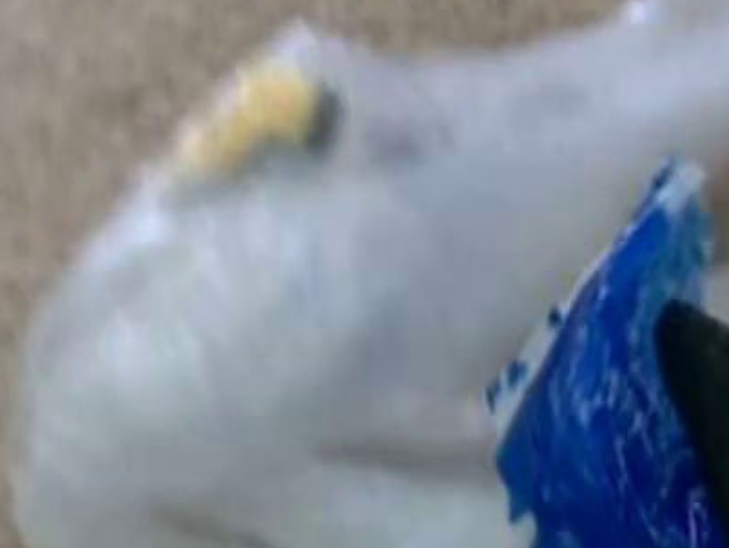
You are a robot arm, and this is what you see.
In this picture, how far from the camera is point 334,483? Answer in centimeters. Digits only.
=> 14.2
What depth would a depth sensor at the camera report for point 338,396? Answer in centimeters. Digits only.
=> 14.2
Not the pixel distance, the real one: how far is point 334,483 from point 312,111? Answer in centimeters. Digits only.
=> 4.8
Please determine whether point 686,450 is closer to the camera than point 245,416. Return a boolean.
=> true
How far off is point 338,396 from point 33,305? Answer in centimeters. Digits only.
=> 13.1
What distance is point 33,305 from the camera at? Answer in centimeters. Digits only.
=> 23.7
From where this photo was taken, how far away is point 236,371? Answer in centimeters. Digits only.
=> 13.9
